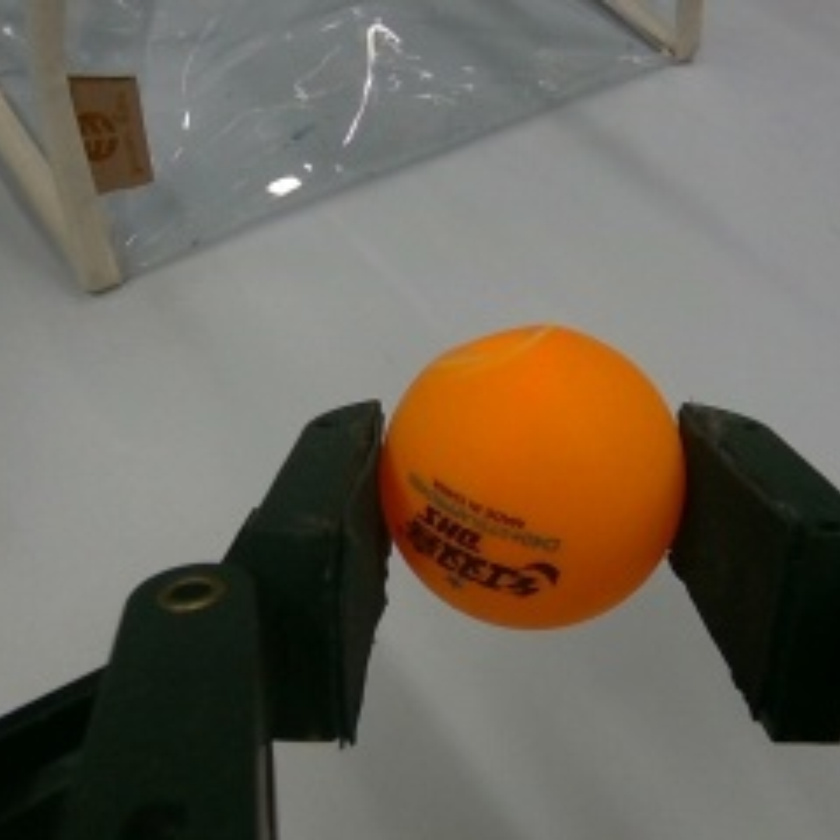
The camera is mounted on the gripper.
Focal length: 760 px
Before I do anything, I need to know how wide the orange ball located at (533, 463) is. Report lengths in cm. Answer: About 3.3 centimeters across.
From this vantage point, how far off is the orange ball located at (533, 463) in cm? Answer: 7.2 centimeters or so.
